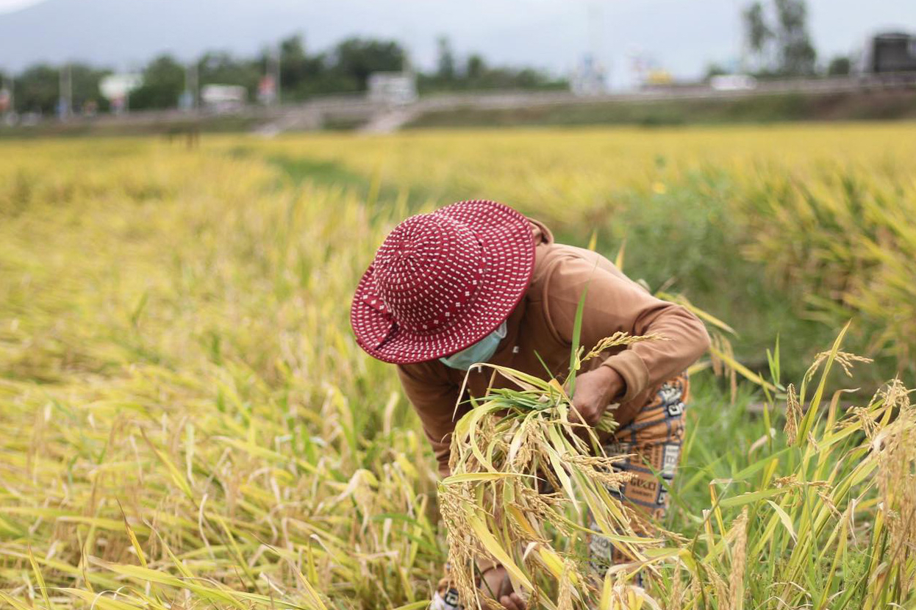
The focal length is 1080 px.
Query: Estimate how far from the lens the farmer bending over is. Answer in m.
Result: 1.84 m.
Query: Estimate how far from the lens the red and white patterned hat at pixel [442, 282] is. Answer in m.
Result: 1.64 m.
Query: Estimate how far from the lens the brown long-sleeve jacket is. Answer in m.
Result: 1.81 m.
Query: Estimate how far from the lens pixel [448, 274] is. Answer in m.
Result: 1.64 m.
Query: Estimate how far from the lens pixel [352, 516] is. Answer in m.
Result: 2.04 m.
Query: Estimate how far from the lens pixel [800, 431] is. Answer in m.
Result: 1.51 m.
